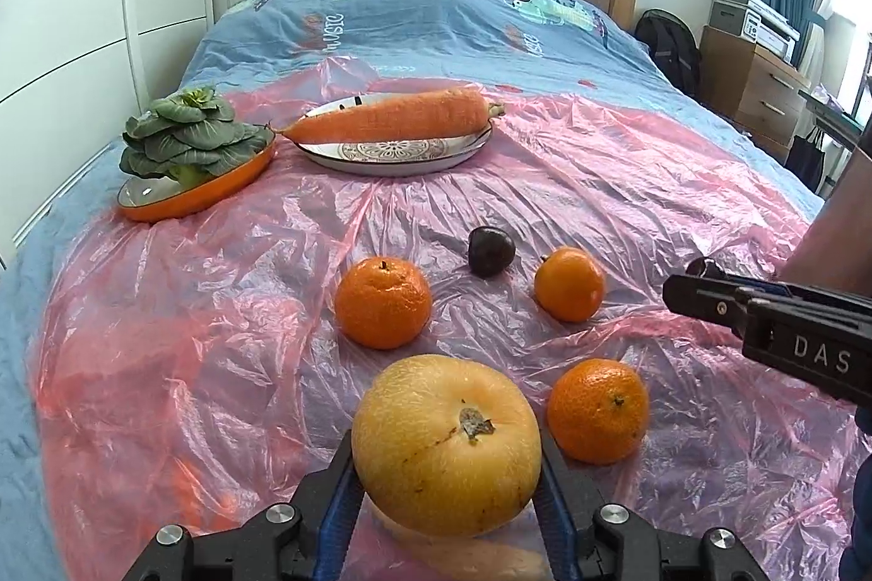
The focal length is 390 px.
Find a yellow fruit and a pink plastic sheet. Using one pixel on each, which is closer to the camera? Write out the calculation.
Yellow fruit: pixel (443, 433), depth ≈ 8.8 cm
Pink plastic sheet: pixel (195, 370), depth ≈ 14.7 cm
Comparison: 8.8 < 14.7
Answer: yellow fruit
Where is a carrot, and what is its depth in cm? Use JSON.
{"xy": [440, 114], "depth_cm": 30.5}
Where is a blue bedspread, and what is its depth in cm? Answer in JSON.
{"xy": [450, 26], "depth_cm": 73.4}
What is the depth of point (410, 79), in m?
0.415
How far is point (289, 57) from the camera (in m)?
0.691
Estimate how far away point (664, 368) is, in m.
0.179
